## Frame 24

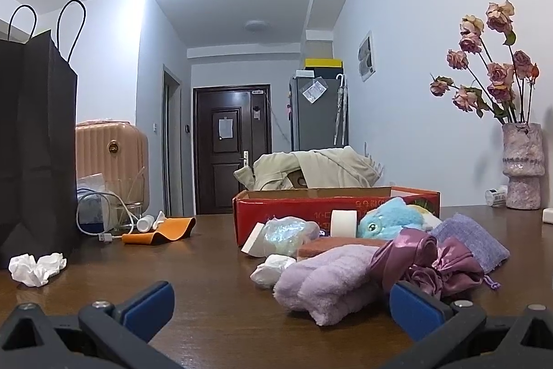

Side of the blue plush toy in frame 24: right.
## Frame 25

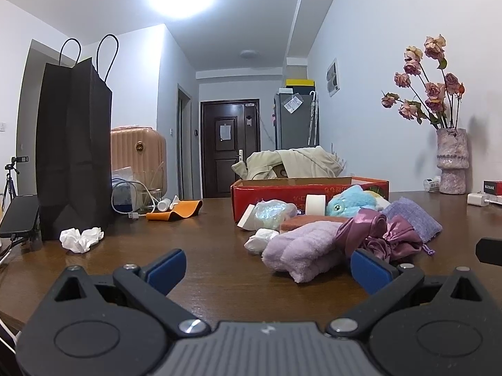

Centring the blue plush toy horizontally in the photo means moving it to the left.
